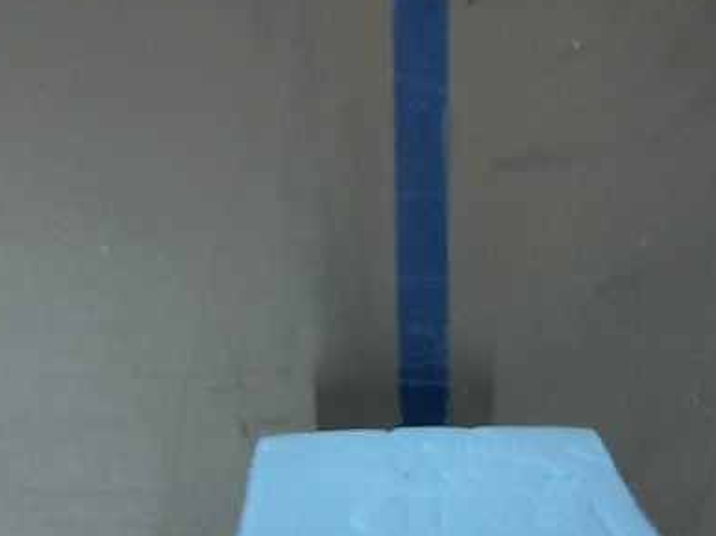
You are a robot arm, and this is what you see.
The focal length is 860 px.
Q: Estimate the distance between the camera and the point at [259, 300]. (in inches) Roughly is fine. Return JSON.
A: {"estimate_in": 7}
Q: Would you say the point at [54, 529] lies more than 9.1 in from where the camera is? Return JSON.
A: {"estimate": false}
Q: How far is the point at [598, 85] located from the point at [302, 464] in inches? Roughly is fine. Return JSON.
A: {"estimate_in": 3}
